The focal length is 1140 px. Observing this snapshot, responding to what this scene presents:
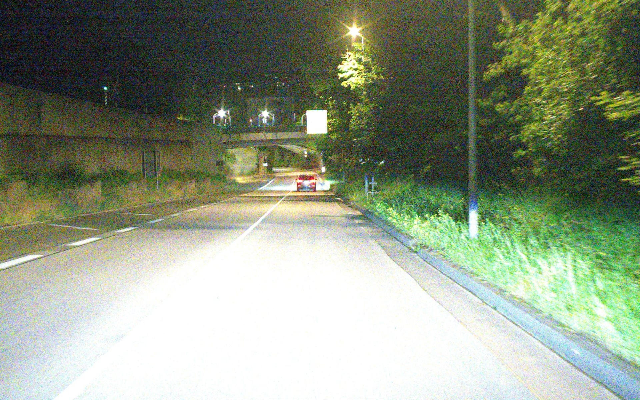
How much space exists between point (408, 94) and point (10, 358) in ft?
111

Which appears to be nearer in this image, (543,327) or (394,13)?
(543,327)

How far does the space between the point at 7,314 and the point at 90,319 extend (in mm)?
1077

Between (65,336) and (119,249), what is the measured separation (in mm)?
12484

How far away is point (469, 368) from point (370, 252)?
1375 centimetres

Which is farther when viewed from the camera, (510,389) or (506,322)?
(506,322)

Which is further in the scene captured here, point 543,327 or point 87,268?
point 87,268

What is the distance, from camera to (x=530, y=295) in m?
12.5

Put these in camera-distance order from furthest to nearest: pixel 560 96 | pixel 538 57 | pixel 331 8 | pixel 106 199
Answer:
pixel 331 8, pixel 106 199, pixel 538 57, pixel 560 96

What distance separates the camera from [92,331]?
11.2 m

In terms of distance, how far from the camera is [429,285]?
53.2 feet

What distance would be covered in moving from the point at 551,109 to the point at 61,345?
852cm

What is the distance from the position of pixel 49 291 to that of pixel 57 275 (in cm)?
234

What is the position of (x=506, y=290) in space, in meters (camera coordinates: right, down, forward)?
(2.25, 1.12, 13.63)

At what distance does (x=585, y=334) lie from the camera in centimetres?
966

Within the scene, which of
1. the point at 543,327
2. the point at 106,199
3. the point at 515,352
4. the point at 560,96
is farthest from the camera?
the point at 106,199

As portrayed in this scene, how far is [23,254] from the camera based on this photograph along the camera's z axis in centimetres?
2135

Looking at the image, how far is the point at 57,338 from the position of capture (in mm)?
10668

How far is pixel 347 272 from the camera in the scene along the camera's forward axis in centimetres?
1808

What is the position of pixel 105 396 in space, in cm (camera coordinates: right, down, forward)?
(-147, 138, 793)

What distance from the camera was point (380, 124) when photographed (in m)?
46.3

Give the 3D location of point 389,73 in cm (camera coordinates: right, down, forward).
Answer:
(306, -518, 4877)

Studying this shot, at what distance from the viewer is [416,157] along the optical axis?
44020 mm
